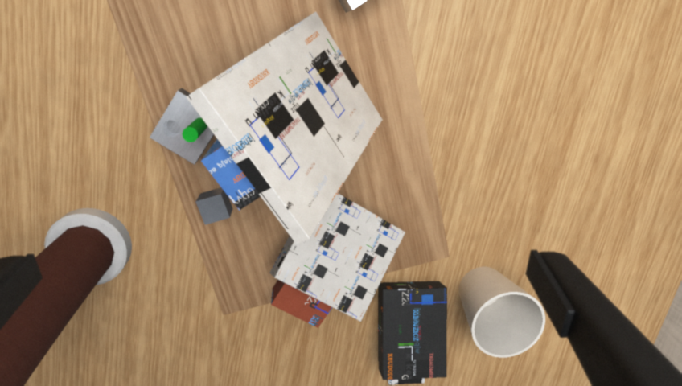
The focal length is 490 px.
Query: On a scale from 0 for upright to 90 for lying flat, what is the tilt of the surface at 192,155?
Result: 90 degrees
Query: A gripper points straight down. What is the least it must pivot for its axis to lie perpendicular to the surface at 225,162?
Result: 0 degrees
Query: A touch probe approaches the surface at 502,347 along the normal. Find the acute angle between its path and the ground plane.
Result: 9 degrees
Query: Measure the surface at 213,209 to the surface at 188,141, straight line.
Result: 0.10 m
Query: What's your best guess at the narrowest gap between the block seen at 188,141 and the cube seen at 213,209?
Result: 0.04 m
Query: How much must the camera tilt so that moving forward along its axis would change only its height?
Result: 19 degrees
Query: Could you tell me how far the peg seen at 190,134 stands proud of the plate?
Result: 0.05 m
